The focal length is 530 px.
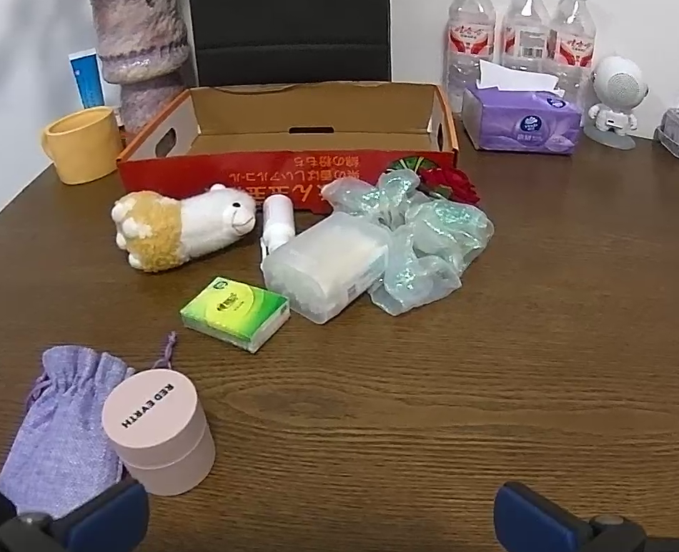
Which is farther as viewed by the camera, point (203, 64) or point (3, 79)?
point (3, 79)

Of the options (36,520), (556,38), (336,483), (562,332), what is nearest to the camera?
(36,520)

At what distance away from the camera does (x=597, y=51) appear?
0.69m

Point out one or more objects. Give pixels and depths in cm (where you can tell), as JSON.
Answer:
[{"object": "green packet", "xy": [234, 312], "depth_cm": 37.3}, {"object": "open red cardboard box", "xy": [288, 169], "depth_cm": 49.0}, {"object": "pink round jar", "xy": [159, 440], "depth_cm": 24.9}, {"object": "lilac drawstring pouch", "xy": [64, 437], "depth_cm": 27.8}, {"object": "clear plastic tub", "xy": [326, 267]}, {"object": "purple tissue pack", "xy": [526, 121], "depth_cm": 61.9}]

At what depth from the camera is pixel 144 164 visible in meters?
0.49

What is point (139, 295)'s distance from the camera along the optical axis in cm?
42.8

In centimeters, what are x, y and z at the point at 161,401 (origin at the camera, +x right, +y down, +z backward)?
(-9.6, 6.6, -27.0)

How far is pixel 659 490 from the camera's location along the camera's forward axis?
264 mm

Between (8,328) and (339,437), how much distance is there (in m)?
0.31

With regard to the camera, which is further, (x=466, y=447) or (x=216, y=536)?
(x=466, y=447)

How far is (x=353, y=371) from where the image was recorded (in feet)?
1.15

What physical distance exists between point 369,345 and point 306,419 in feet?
0.26

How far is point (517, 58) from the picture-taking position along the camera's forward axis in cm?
67.0

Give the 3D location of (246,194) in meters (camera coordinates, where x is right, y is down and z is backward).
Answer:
(-0.083, -0.075, -0.474)

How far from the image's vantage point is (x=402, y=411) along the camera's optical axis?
0.32 meters

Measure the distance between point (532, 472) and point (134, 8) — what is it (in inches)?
27.67

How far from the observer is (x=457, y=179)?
0.44m

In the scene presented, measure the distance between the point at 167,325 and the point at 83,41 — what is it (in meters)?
0.65
